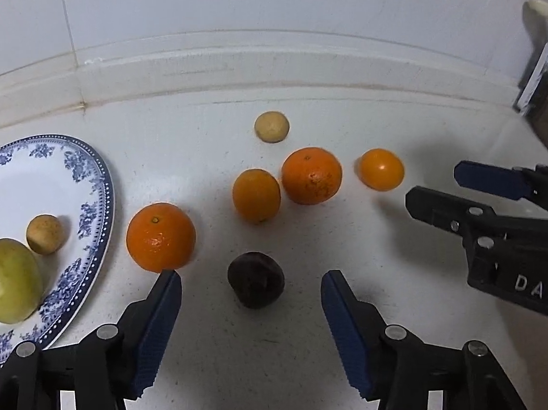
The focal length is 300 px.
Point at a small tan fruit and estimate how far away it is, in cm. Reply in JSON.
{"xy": [271, 126], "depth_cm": 23.1}
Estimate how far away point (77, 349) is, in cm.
6.5
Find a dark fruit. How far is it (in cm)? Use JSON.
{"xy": [255, 280], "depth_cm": 14.4}
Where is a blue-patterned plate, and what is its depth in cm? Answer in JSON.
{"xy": [14, 181], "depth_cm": 19.6}
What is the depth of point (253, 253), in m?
0.154
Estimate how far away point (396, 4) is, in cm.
25.6
